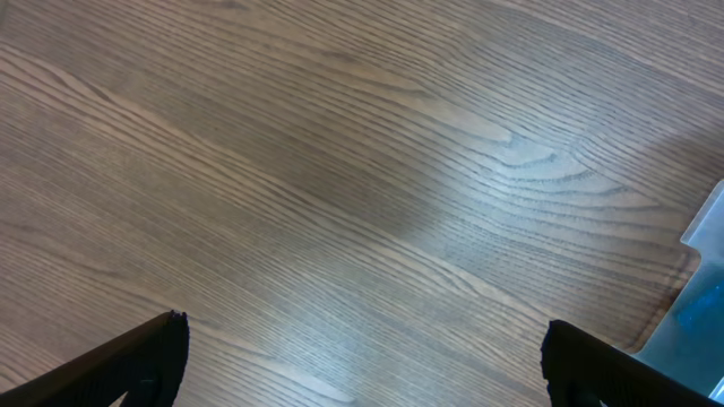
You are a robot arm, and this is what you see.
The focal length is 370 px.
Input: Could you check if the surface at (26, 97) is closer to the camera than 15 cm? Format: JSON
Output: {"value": false}
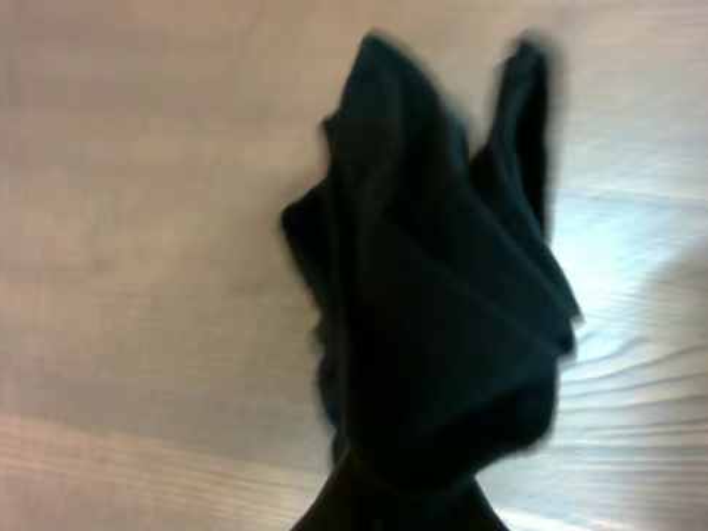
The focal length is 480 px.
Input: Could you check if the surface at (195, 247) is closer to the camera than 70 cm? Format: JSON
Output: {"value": true}
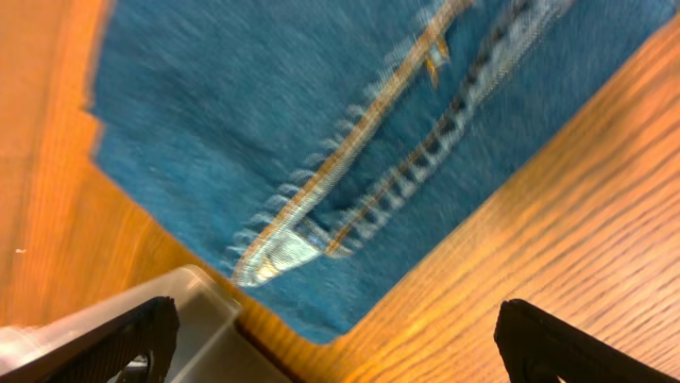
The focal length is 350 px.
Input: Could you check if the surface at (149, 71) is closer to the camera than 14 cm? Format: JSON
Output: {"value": false}
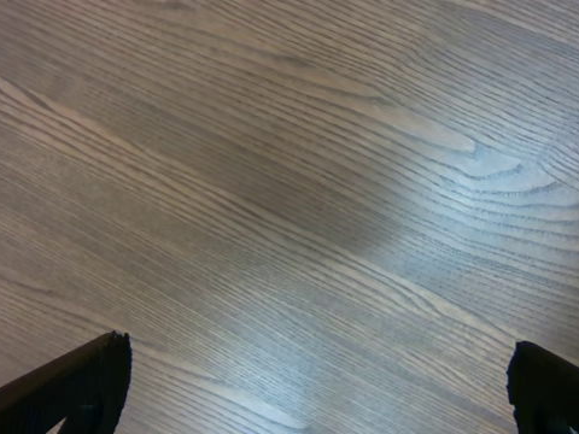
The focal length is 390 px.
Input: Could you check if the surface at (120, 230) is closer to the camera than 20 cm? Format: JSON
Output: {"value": false}
